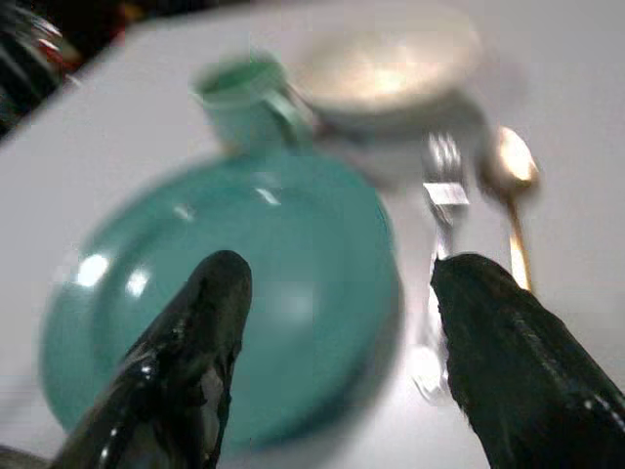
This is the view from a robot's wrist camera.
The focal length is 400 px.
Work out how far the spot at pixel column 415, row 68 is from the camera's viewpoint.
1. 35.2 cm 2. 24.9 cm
1
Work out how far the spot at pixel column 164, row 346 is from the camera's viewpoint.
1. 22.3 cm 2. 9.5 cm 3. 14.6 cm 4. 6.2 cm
4
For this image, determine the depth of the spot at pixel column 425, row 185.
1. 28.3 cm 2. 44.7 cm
1
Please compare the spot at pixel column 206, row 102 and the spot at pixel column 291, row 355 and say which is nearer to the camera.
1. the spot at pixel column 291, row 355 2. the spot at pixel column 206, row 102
1
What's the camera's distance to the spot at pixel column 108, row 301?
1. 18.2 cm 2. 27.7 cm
2
